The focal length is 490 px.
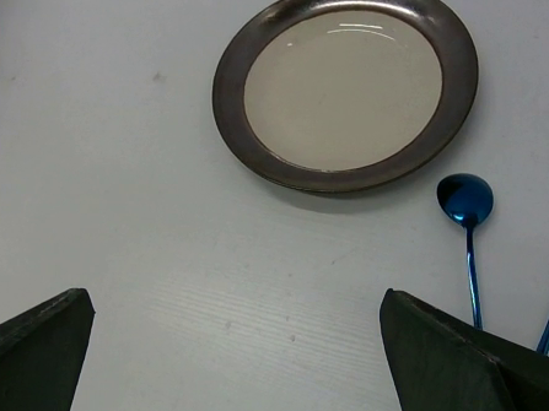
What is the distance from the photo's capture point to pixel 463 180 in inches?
15.39

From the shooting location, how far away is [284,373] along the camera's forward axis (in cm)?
35.7

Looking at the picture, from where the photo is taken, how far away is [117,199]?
44.7 cm

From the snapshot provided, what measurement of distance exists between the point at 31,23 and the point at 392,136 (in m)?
0.460

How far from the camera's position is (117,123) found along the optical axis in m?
0.487

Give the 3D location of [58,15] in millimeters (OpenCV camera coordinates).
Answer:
(-263, -232, 577)

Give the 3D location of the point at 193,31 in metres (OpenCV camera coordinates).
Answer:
(-0.088, -0.187, 0.522)

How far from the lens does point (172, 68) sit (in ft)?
1.658

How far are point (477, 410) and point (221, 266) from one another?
32.3 cm

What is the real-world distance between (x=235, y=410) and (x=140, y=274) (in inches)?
5.54

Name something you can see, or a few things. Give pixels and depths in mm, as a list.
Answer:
- blue spoon (467, 201): 381 mm
- plate (346, 85): 455 mm

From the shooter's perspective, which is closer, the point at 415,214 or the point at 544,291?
the point at 544,291

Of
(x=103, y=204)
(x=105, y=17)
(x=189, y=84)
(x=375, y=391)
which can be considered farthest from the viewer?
(x=105, y=17)

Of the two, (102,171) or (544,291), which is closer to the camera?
(544,291)

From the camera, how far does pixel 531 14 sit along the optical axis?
0.451 m

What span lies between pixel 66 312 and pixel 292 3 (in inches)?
16.86

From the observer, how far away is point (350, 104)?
44.5 cm

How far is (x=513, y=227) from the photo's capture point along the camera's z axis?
37.3 centimetres
